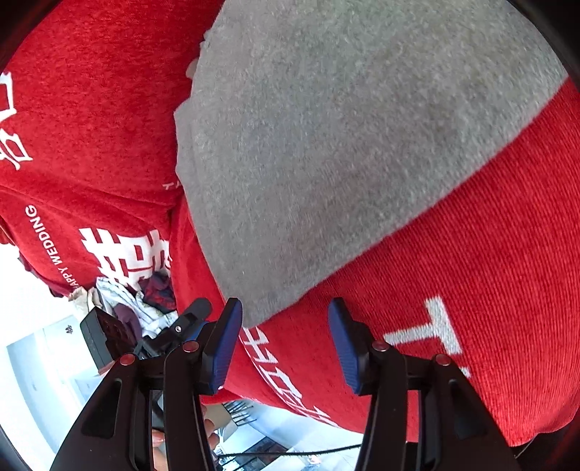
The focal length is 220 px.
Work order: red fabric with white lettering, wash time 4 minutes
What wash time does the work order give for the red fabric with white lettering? 4 minutes
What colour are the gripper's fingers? Black
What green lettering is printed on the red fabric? The lettering is white, not green.
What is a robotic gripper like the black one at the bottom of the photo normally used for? It is used for grasping and moving objects.
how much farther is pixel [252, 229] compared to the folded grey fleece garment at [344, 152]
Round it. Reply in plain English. Around 7 centimetres deeper.
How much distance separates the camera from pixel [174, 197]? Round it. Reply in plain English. Roughly 45 centimetres.
